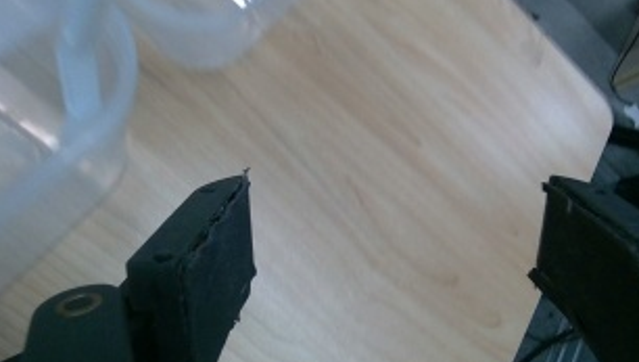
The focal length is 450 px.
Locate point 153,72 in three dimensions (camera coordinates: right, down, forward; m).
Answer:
(-0.090, -0.060, 0.255)

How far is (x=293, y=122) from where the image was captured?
0.904 feet

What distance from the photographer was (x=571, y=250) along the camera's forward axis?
8.5 cm

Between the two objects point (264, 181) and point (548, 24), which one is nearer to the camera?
point (264, 181)

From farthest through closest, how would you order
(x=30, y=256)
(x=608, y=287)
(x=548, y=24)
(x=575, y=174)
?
(x=548, y=24) → (x=575, y=174) → (x=30, y=256) → (x=608, y=287)

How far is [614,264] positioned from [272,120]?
21.9 cm

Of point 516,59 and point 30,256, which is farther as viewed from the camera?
point 516,59

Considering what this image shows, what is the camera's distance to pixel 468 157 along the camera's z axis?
31.3cm

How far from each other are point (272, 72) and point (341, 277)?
129mm

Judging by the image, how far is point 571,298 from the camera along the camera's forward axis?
3.35 inches

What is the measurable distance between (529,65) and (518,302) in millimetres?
192

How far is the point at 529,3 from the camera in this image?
1.27 metres

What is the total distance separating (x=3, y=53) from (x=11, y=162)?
0.182 ft

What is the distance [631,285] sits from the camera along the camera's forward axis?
2.64 inches

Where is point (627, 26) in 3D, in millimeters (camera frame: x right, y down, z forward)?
(1027, -516, 1416)

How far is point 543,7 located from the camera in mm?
1285

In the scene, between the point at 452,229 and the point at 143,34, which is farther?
the point at 452,229

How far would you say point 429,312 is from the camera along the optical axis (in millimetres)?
273

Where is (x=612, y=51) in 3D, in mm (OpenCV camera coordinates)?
(932, -412, 1354)

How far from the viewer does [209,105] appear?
0.26 m

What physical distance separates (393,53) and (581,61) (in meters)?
1.25

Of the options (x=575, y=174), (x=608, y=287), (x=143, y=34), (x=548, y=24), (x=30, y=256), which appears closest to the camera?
(x=608, y=287)

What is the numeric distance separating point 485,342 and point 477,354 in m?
0.01
